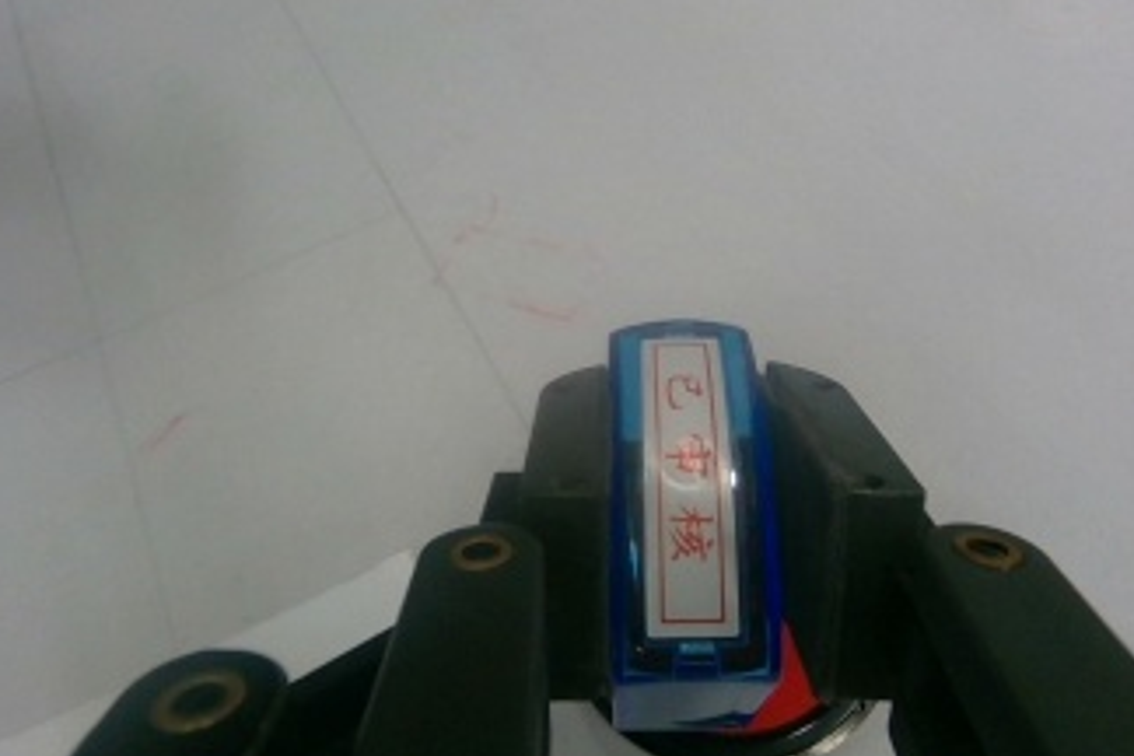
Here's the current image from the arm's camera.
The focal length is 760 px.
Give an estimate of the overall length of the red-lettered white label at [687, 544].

Maybe 35 mm.

